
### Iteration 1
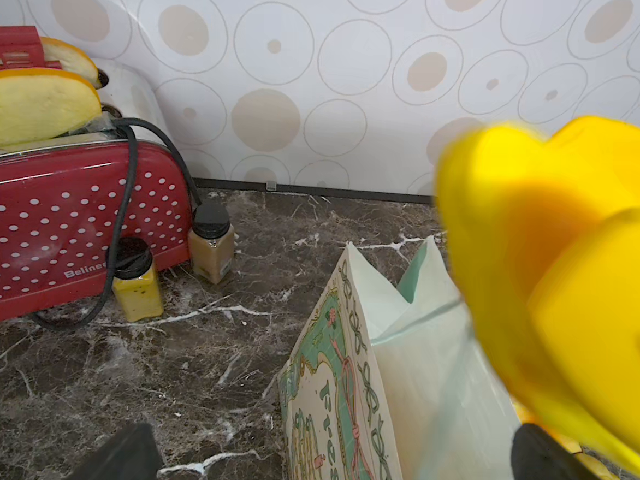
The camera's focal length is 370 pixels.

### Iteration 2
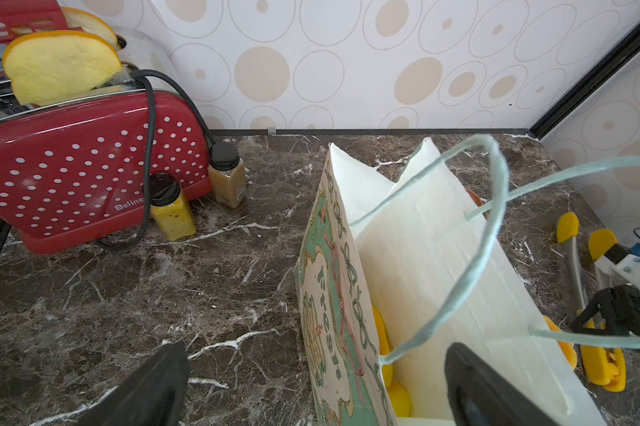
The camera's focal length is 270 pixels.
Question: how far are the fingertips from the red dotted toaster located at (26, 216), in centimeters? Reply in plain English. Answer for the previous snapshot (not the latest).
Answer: approx 36.8 cm

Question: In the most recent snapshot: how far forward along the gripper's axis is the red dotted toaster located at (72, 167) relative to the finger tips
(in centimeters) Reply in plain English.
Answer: 22.6 cm more.

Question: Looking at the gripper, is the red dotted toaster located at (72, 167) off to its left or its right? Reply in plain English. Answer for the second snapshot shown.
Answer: Left.

